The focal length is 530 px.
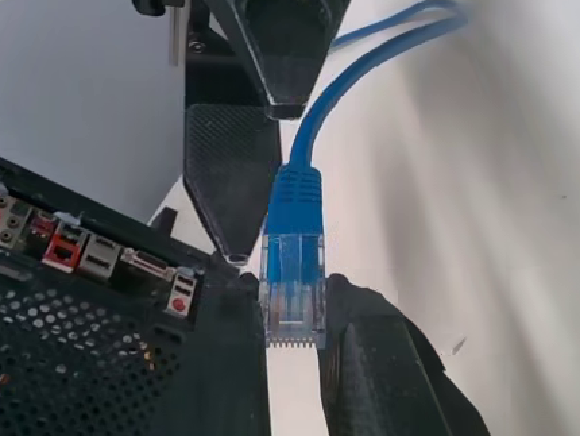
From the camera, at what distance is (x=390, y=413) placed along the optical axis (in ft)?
0.207

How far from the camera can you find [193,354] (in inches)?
2.79

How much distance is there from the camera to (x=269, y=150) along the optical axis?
0.470ft

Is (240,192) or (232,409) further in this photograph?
(240,192)

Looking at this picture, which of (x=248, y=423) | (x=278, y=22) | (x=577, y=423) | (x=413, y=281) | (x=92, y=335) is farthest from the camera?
(x=92, y=335)

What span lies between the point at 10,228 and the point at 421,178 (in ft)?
0.757

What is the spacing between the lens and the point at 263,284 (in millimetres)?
89

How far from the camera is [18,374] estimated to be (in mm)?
258

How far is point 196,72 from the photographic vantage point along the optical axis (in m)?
0.146

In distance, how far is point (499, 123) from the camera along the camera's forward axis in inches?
8.05

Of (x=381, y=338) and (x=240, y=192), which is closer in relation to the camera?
(x=381, y=338)

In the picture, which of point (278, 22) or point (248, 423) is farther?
point (278, 22)

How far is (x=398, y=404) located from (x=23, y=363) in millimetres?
255

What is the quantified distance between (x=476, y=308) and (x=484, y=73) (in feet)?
0.343

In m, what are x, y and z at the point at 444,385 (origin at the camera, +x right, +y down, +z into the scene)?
(0.020, 0.022, 0.069)

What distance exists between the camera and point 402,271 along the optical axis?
213 millimetres

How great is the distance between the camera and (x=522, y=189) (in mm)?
181

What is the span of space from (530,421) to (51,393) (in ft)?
0.743

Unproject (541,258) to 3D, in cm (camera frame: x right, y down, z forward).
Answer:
(7.4, 1.2, 16.2)

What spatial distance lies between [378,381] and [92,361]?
0.256 metres

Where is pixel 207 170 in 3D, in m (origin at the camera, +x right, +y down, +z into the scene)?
(-0.022, -0.012, 0.141)

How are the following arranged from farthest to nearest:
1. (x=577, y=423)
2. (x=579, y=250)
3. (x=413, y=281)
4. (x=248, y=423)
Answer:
(x=413, y=281), (x=579, y=250), (x=577, y=423), (x=248, y=423)

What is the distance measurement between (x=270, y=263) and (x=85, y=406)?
0.745 feet
